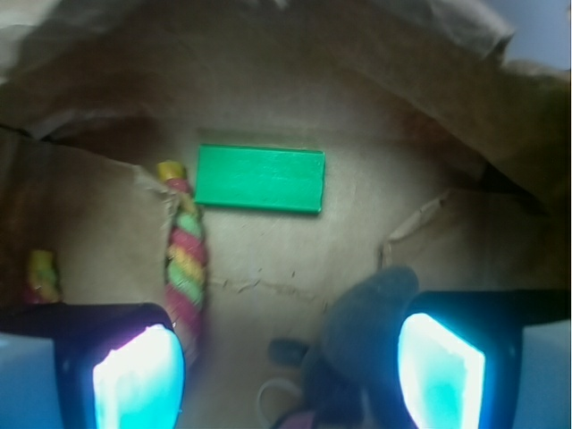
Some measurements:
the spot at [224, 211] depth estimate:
0.153 m.
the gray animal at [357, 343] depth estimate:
0.104 m.
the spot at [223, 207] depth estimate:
0.150 m.
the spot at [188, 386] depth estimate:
0.146 m.
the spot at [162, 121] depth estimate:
0.152 m.
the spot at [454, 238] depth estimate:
0.140 m.
